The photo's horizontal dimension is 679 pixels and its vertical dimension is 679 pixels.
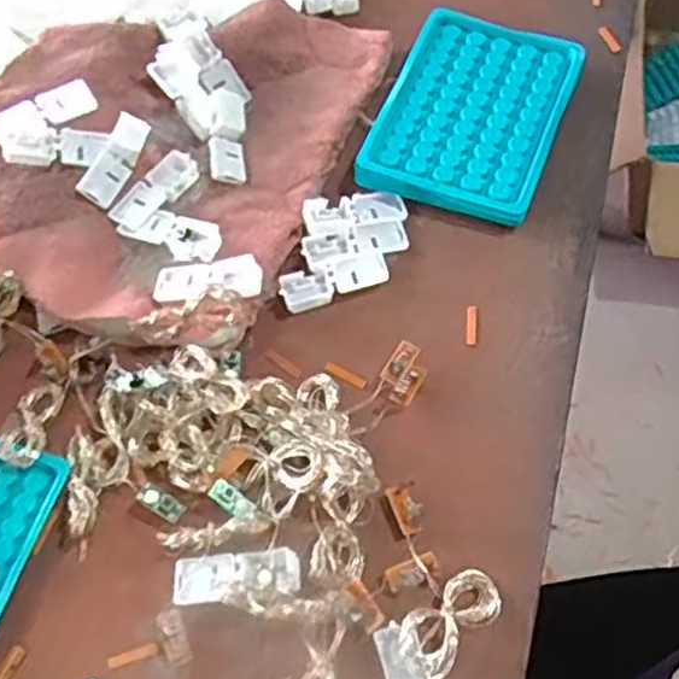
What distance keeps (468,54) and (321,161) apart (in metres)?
0.111

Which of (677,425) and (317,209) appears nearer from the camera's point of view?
(317,209)

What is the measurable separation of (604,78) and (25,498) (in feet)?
1.298

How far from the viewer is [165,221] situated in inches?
17.01

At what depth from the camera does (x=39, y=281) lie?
42.0 cm

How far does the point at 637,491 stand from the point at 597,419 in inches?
4.43

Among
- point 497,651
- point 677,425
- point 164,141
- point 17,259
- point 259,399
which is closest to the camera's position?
point 497,651

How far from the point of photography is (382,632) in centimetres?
33.1

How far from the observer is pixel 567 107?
18.33 inches

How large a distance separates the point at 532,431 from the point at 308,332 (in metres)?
0.124

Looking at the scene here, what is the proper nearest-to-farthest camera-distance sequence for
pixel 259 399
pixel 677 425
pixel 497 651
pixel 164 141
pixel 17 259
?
pixel 497 651, pixel 259 399, pixel 17 259, pixel 164 141, pixel 677 425

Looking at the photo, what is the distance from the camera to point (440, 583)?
1.126 feet

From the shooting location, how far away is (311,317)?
1.375ft

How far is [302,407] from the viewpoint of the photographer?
0.384m

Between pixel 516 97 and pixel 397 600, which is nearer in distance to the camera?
pixel 397 600

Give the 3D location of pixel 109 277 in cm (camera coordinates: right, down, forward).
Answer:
(-12.1, -3.2, 42.6)

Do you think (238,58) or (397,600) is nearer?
(397,600)

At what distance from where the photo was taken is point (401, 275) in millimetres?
423

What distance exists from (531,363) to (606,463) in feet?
2.538

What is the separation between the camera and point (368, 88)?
0.483 meters

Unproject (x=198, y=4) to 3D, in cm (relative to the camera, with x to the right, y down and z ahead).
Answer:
(-8.8, -20.9, 50.3)

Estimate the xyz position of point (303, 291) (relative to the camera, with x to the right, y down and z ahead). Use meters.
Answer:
(-0.019, -0.025, 0.424)

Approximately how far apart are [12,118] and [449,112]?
9.40 inches
